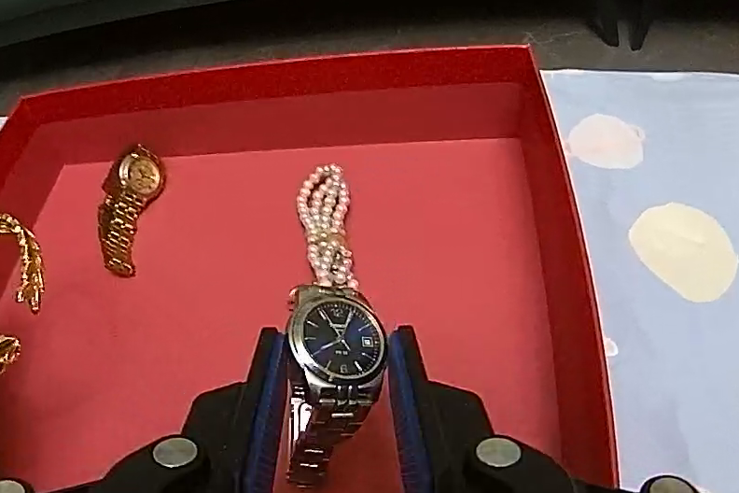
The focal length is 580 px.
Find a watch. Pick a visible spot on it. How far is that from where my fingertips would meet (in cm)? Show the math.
Where the fingertips would meet: pixel (339, 351), depth ≈ 12.9 cm
Watch: pixel (336, 339), depth ≈ 11.8 cm
Ahead = object depth − fingertip depth = 11.8 − 12.9 = -1.1 cm
Right of the fingertips ≈ -0.1 cm
Down from the fingertips ≈ -0.6 cm
Distance = √(ahead² + right² + down²) = √((-1.1)² + (-0.1)² + (-0.6)²) = 1.3 cm
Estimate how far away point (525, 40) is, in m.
0.91
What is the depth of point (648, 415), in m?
0.16
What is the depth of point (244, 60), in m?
1.01
